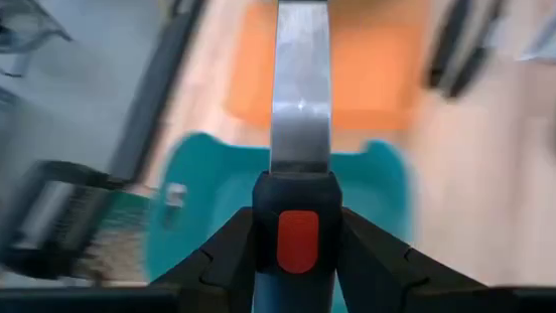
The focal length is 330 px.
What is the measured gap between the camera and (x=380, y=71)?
18.40 inches

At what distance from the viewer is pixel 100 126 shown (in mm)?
1761

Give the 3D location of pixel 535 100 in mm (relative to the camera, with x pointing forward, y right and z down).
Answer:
(394, 301, -66)

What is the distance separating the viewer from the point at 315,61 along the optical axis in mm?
103

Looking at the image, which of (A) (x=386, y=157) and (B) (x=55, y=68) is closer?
(A) (x=386, y=157)

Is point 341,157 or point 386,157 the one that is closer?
point 386,157

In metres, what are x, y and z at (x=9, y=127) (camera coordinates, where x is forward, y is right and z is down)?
(2.005, -1.715, -0.188)

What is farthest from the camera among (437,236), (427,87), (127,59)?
(127,59)

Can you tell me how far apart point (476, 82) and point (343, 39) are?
19.1 cm

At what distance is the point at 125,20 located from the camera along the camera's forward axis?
203.9 centimetres

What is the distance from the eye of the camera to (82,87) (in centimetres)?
192.6

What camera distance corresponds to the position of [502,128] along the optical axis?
394 mm

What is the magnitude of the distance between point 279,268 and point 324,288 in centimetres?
1.6

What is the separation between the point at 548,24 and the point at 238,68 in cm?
40.1

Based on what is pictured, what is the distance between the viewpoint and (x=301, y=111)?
100 millimetres

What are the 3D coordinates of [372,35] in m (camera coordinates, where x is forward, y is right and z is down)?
(0.491, 0.138, -0.178)

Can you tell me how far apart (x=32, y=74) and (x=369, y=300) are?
2.687m

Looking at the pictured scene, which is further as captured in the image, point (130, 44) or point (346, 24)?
point (130, 44)

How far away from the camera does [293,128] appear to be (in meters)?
0.099

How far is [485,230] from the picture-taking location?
36.4cm

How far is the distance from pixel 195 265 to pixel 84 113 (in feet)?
6.913

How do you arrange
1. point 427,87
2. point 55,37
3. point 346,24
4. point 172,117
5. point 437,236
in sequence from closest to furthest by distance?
point 437,236
point 427,87
point 346,24
point 172,117
point 55,37

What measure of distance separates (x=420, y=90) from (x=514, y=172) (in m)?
0.147
